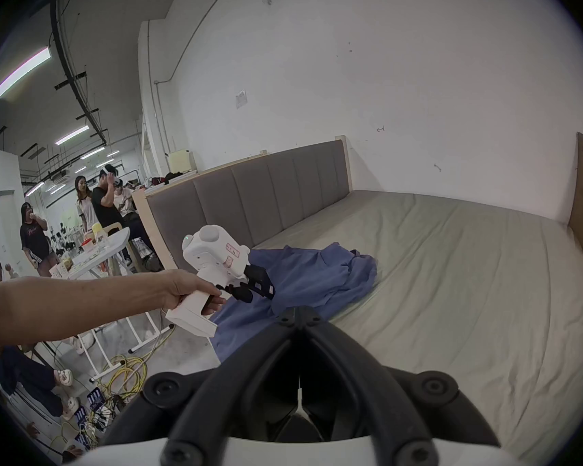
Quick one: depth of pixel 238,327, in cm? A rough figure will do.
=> about 44 cm
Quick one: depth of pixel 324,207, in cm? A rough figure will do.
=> about 109 cm
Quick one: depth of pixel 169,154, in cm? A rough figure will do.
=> about 310 cm
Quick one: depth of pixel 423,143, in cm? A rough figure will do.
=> about 81 cm
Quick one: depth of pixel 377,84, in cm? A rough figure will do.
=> about 82 cm
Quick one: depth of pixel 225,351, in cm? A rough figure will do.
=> about 39 cm
